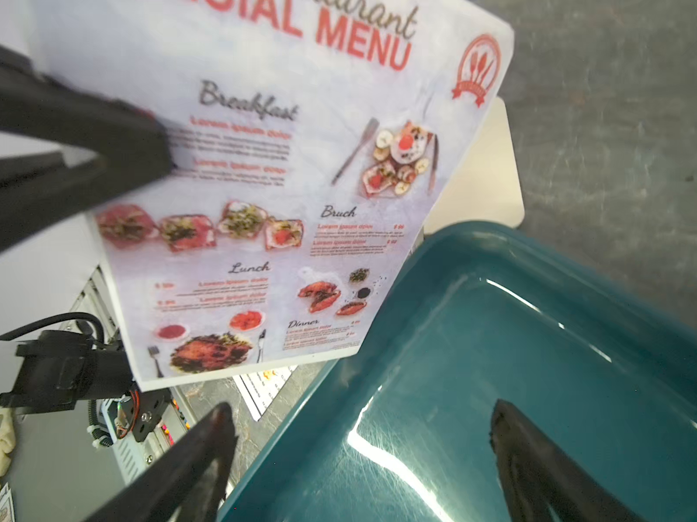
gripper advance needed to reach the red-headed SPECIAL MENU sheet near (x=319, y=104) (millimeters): 56
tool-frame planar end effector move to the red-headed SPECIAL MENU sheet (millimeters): 16 to the left and 86 up
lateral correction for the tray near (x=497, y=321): right
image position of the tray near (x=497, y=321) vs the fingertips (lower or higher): higher
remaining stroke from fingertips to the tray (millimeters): 139
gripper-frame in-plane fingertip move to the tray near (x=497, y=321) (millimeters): 114 to the right and 71 down
